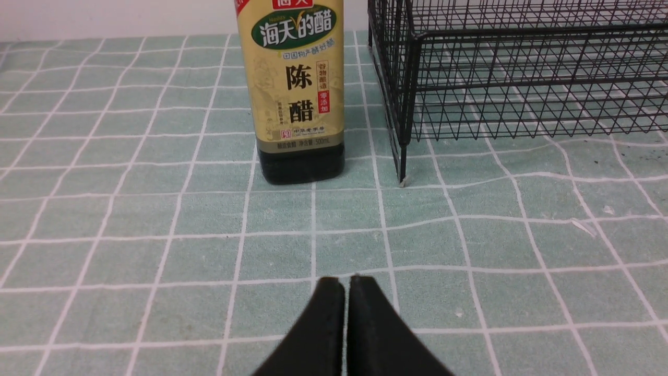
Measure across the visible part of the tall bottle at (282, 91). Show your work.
Real size ≈ 6.4 cm
Endpoints: (249, 92), (343, 91)
Size in the image = sqrt((343 - 249)^2 + (92 - 91)^2) = 94 px
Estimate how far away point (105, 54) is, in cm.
50.9
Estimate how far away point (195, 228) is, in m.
0.318
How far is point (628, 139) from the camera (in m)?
0.420
